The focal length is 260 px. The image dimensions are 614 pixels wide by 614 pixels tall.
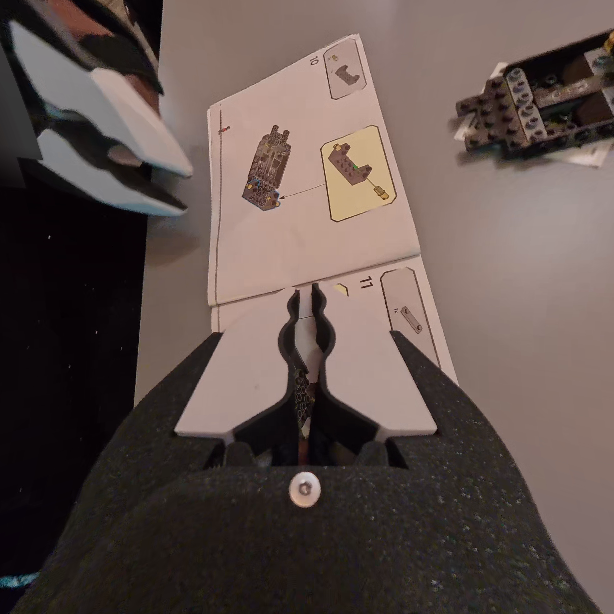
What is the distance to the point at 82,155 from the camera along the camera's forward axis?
15.4 centimetres

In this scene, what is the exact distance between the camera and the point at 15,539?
190 millimetres

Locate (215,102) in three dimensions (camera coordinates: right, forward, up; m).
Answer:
(-0.079, 0.229, 0.177)

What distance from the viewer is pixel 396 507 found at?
0.154 ft

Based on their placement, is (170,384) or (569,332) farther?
(569,332)

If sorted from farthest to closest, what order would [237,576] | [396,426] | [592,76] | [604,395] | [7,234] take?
1. [7,234]
2. [592,76]
3. [604,395]
4. [396,426]
5. [237,576]

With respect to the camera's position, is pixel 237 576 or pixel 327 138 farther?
pixel 327 138

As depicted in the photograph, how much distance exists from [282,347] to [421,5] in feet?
0.829

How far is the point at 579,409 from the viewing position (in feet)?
0.327

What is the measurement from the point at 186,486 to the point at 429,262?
5.19 inches

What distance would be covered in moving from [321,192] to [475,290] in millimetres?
104

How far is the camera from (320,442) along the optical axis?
0.125 meters

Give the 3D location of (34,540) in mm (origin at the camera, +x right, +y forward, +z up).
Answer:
(-204, 199, -175)

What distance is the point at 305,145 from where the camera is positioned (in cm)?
18.0

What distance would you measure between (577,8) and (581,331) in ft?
0.587

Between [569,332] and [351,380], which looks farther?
[569,332]

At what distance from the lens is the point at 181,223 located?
20.3cm

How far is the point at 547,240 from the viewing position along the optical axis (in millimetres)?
118

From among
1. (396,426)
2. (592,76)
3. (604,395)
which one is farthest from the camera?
(592,76)

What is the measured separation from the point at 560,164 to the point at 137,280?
27.4cm

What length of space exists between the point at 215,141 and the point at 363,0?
0.505 ft

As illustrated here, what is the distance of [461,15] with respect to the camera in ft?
0.545

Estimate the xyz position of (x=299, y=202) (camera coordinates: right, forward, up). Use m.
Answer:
(-0.005, 0.168, 0.067)
